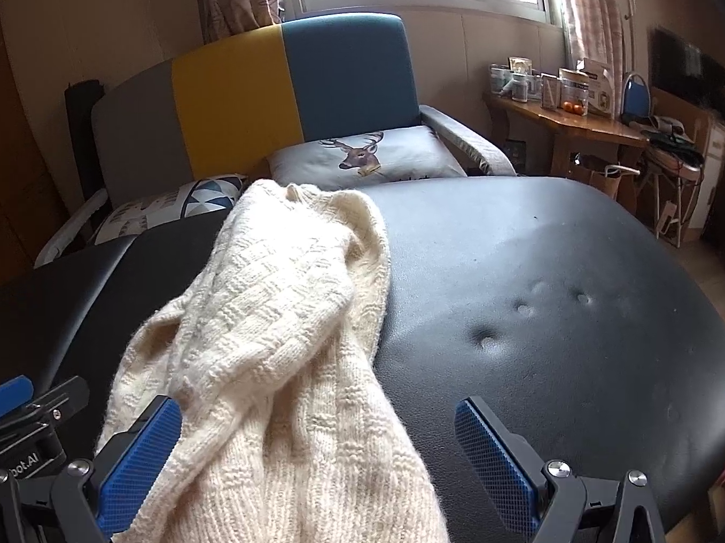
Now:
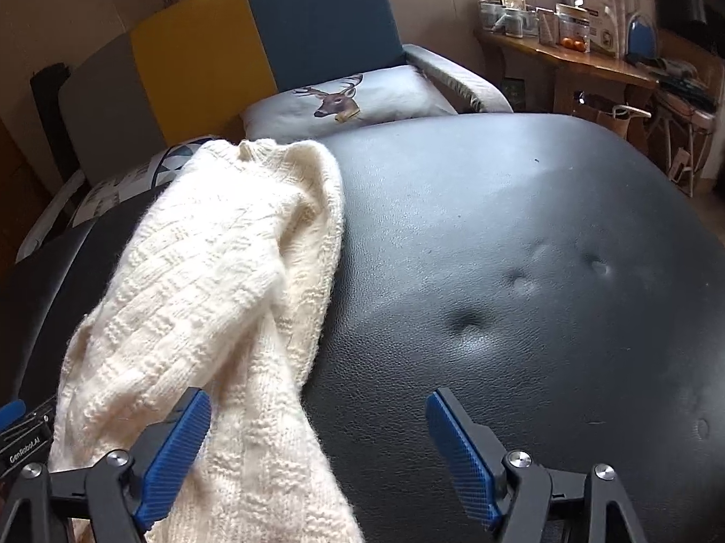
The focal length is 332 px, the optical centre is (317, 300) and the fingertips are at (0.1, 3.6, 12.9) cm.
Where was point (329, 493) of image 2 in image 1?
[406, 440]
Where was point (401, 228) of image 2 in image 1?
[431, 267]
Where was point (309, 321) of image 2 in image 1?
[372, 327]
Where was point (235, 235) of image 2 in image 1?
[315, 257]
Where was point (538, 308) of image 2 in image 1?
[537, 326]
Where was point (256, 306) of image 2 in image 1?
[345, 307]
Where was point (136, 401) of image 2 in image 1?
[257, 366]
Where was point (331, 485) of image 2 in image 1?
[406, 436]
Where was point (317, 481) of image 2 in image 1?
[398, 431]
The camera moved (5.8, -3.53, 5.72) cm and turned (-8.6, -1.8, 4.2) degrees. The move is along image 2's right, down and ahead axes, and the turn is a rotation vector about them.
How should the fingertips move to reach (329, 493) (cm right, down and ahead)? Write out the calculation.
Same point in image 1: (406, 440)
Lens distortion: too large to triangulate
Depth by eye ≈ 13.0 cm
Right of the camera ≈ 0.5 cm
Down from the camera ≈ 8.6 cm
Offset = (right, down, depth) − fingertips = (0.5, 8.6, 13.0) − (0.1, 3.6, 12.9) = (0.4, 5.0, 0.1) cm
Is that point where the fingertips would close? no
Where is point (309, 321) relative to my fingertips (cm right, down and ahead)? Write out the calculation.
Same point in image 1: (372, 327)
Lens distortion: small
With the camera's turn undone = (372, 327) rotated by (8.6, 1.8, -4.2) degrees = (383, 273)
Parallax in x = 383 − 309 = 74 px
Pixels from centre = 383 − 317 = 66 px
Depth = (focal length × move right − pixels from centre × move ahead) ÷ parallax = (332 × 5.8 − 66 × 5.72) ÷ 74 = (1925.6 − 377.52) ÷ 74 = 1548.08 ÷ 74 = 20.9 cm
Right of the camera = (x − centre x) × depth ÷ focal length = (309 − 317) × 20.9 ÷ 332 = -0.5 cm
Down from the camera = (y − centre y) × depth ÷ focal length = (321 − 300) × 20.9 ÷ 332 = 1.3 cm
Offset = (right, down, depth) − fingertips = (-0.5, 1.3, 20.9) − (0.1, 3.6, 12.9) = (-0.6, -2.3, 8.0) cm
Is that point where the fingertips would close? no
